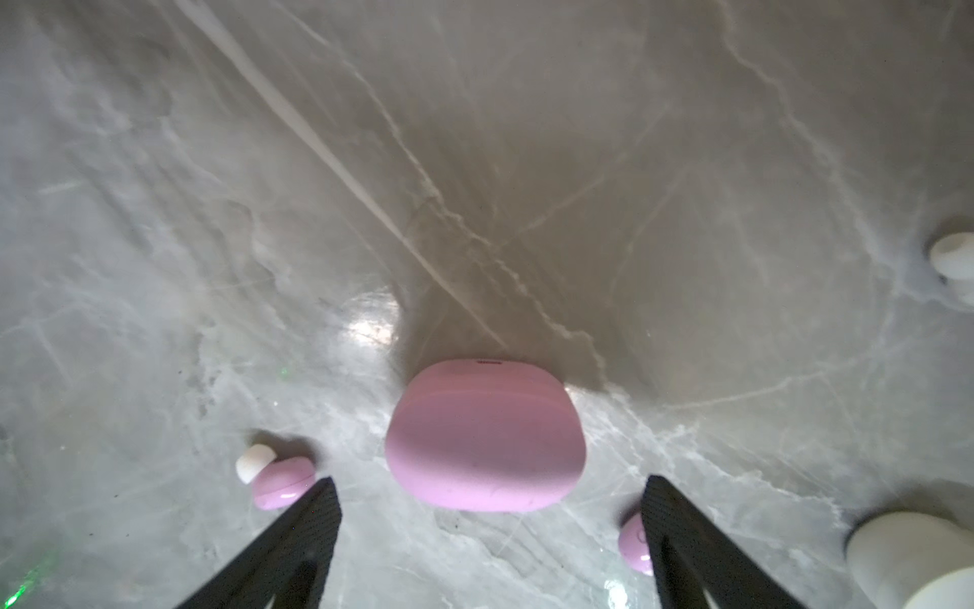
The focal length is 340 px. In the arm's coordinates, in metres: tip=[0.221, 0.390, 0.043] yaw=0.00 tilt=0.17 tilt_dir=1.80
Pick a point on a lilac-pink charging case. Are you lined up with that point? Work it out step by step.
Lilac-pink charging case: pixel (485, 440)
Spot straight below the gripper: (483, 474)
Offset right in the image ~ 0.000 m
Offset up in the image ~ 0.011 m
Image right, in the arm's axes = (cos(yaw), sin(yaw)) = (cos(0.00), sin(0.00)) = (1.000, 0.000)
Image up, in the arm's axes = (-sin(yaw), cos(yaw)) = (0.000, 1.000)
Move = offset right * image right + offset up * image up = 0.000 * (1.000, 0.000) + 0.011 * (0.000, 1.000) = (0.000, 0.011) m
New position = tip + move = (0.221, 0.390) + (0.000, 0.011) = (0.221, 0.401) m
Length of the move = sqrt(0.000**2 + 0.011**2) = 0.011 m
Lined up (within 0.02 m)? 0.011 < 0.02, so yes
